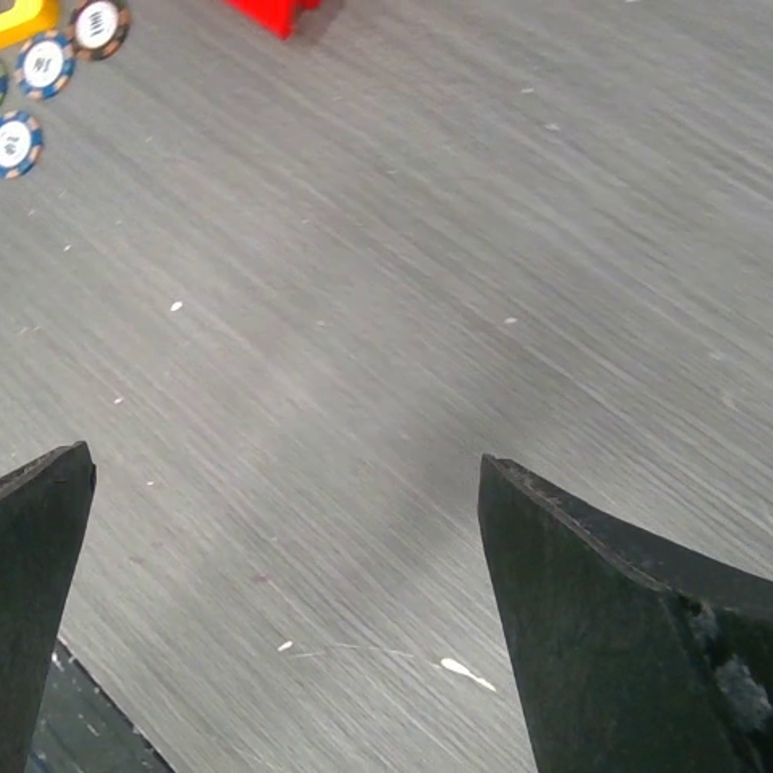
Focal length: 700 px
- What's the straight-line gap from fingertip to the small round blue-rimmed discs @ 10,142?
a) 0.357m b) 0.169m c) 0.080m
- a) 0.357m
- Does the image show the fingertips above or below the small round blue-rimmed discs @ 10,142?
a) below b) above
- a) below
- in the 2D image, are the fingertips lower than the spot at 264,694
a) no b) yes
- a) no
